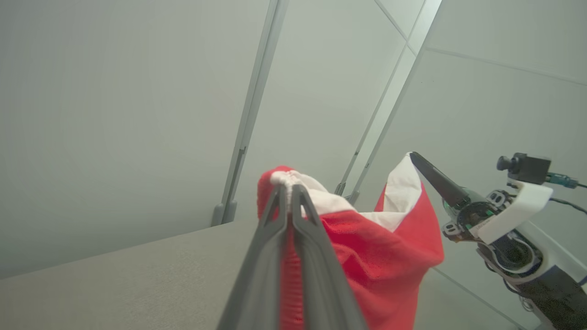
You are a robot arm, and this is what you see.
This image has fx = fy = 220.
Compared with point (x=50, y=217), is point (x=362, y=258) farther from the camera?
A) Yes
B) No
B
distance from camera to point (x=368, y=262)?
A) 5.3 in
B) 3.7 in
A
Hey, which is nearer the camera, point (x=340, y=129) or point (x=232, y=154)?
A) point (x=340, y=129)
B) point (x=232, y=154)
B
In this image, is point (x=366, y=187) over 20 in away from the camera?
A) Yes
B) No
A
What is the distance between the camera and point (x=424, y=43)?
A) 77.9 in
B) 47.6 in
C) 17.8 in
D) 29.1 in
B
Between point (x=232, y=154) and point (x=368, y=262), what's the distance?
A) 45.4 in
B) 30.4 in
B
